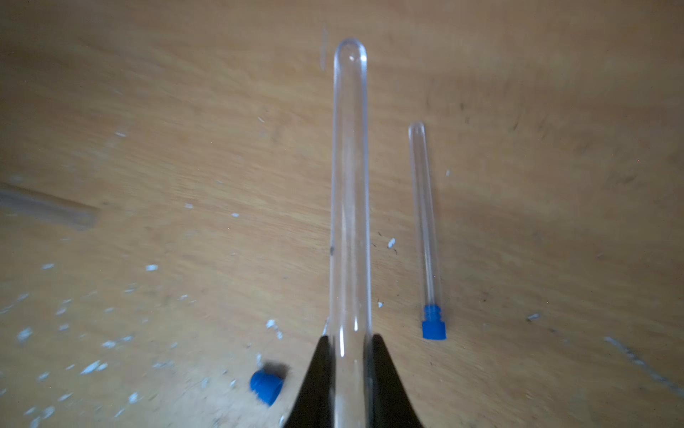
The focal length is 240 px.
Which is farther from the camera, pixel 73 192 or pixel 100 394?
pixel 73 192

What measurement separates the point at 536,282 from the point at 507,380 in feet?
0.213

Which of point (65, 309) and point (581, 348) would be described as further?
point (65, 309)

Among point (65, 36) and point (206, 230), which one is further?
point (65, 36)

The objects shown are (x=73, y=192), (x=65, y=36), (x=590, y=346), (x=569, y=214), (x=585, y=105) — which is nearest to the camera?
(x=590, y=346)

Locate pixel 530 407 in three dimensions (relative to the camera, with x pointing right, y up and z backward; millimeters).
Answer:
(118, -116, -153)

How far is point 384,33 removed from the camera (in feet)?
0.794

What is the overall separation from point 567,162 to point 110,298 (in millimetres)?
391

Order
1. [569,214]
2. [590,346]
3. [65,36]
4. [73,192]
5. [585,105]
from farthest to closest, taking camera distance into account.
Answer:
[65,36]
[73,192]
[585,105]
[569,214]
[590,346]

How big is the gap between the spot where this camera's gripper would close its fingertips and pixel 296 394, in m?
0.109

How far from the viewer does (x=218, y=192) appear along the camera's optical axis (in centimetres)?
21.8

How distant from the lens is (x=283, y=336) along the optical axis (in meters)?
0.180

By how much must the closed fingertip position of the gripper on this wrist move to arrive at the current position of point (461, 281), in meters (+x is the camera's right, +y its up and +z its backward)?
(0.084, 0.004, -0.080)

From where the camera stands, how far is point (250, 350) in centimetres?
18.0

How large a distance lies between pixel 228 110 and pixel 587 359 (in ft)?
1.123

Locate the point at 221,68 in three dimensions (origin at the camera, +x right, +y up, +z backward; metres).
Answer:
(-0.134, 0.143, -0.255)

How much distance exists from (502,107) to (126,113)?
37.1 centimetres

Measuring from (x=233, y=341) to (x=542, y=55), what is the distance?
349mm

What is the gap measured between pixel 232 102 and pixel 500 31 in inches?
10.54

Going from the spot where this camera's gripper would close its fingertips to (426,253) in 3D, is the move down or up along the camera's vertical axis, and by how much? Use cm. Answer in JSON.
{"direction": "up", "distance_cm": 2.1}

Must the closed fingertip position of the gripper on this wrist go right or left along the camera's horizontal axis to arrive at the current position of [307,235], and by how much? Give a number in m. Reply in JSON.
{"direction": "left", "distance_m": 0.032}

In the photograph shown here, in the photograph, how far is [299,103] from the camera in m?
0.231

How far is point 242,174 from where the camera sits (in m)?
0.219

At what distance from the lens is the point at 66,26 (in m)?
0.300

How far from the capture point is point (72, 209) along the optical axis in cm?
23.0

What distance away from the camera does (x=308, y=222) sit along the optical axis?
0.657ft

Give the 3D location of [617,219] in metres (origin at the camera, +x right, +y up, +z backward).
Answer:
(0.198, -0.005, -0.174)
